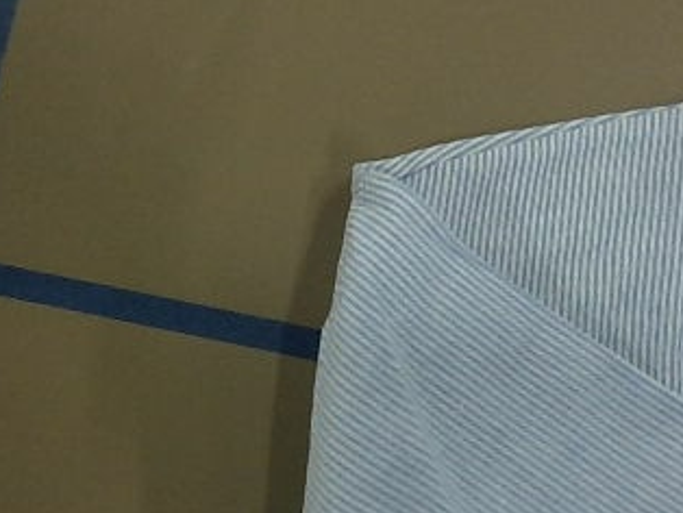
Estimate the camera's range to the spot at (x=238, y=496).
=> It's roughly 31.0 cm from the lens.
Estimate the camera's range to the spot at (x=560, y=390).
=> It's roughly 30.3 cm from the lens.
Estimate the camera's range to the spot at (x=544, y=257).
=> It's roughly 31.6 cm from the lens.
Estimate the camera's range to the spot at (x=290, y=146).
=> It's roughly 32.5 cm from the lens.
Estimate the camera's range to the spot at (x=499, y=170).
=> It's roughly 32.2 cm from the lens.
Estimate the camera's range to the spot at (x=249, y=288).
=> It's roughly 31.8 cm from the lens.
